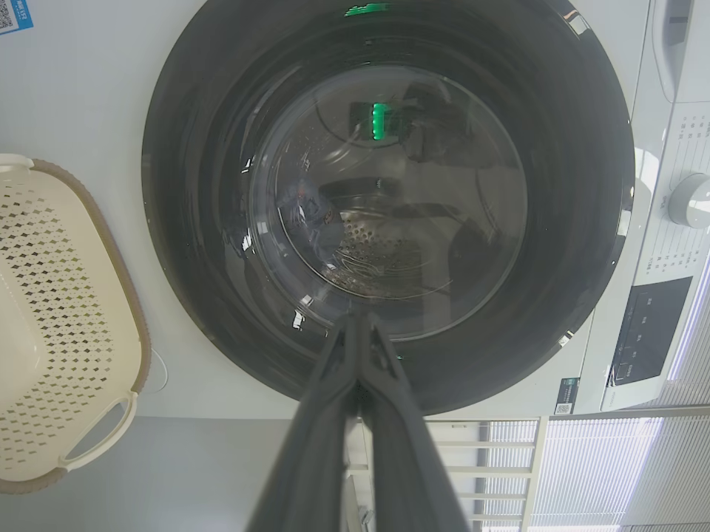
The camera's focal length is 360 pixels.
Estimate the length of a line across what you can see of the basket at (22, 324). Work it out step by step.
Real span ≈ 29.5 cm
Opposite edges: (22, 157), (22, 492)
Span in the image = 492 - 157 = 335 px
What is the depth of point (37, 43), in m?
0.329
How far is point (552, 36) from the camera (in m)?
0.269
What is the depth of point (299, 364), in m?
0.407
